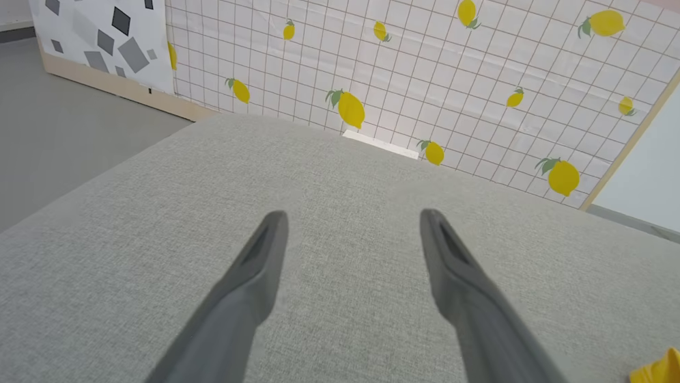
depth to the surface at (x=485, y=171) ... 0.903m
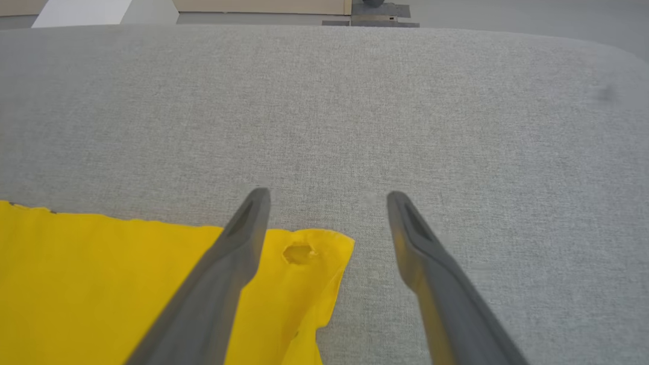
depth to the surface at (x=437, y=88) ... 0.248m
